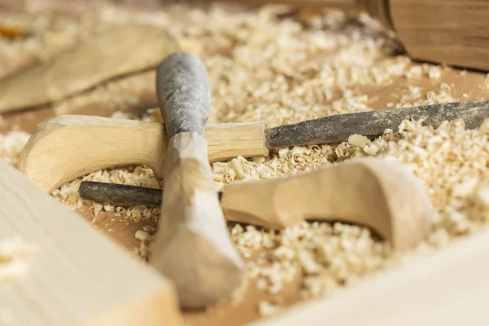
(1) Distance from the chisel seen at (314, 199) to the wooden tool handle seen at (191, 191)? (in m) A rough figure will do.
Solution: 0.06
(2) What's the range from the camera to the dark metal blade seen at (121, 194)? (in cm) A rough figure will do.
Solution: 46
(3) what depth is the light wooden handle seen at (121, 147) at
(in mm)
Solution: 491
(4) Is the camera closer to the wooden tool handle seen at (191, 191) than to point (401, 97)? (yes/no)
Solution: yes
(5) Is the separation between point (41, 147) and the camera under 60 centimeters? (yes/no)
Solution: yes
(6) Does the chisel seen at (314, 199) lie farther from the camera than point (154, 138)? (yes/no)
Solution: no
